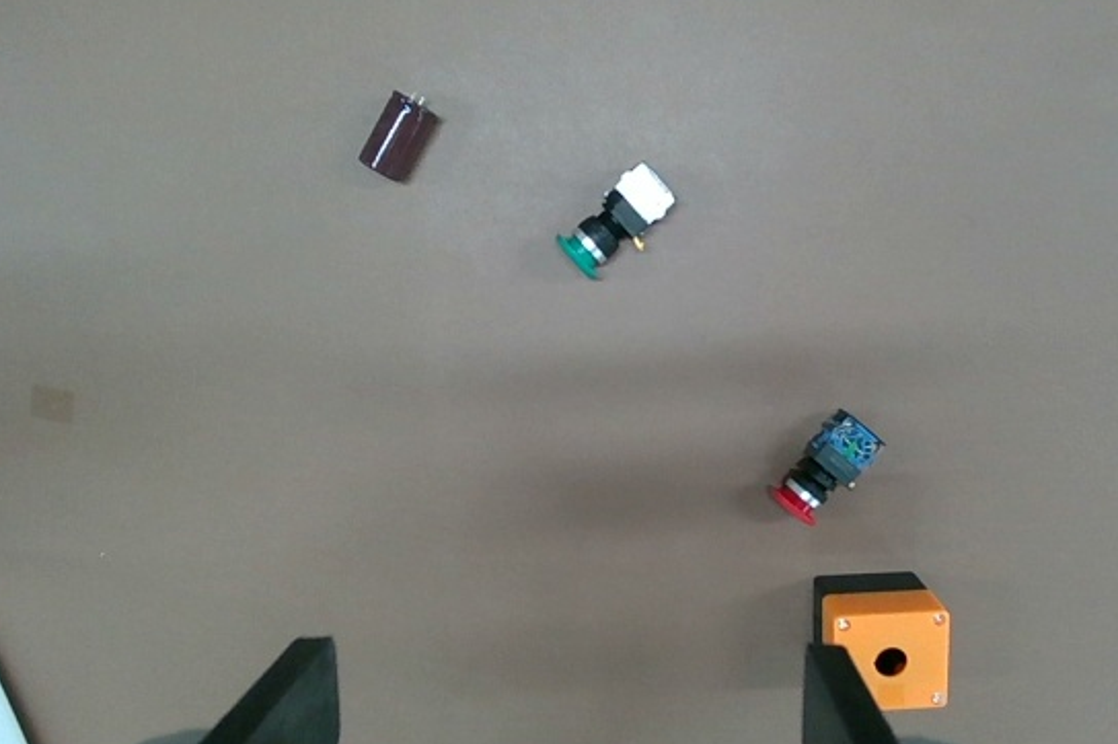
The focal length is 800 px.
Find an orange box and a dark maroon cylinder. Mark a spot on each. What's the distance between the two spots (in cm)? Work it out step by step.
Orange box: pixel (882, 615), depth ≈ 52.8 cm
Dark maroon cylinder: pixel (399, 140), depth ≈ 50.8 cm
Gap across the image ≈ 44.3 cm
Depth gap = 52.8 - 50.8 = 2.0 cm
Straight-line distance = sqrt(gap across the image^2 + depth gap^2) = sqrt(44.3^2 + 2.0^2) = 44.3 cm
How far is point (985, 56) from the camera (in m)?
0.520
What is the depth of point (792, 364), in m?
0.557
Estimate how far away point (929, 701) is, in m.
0.538
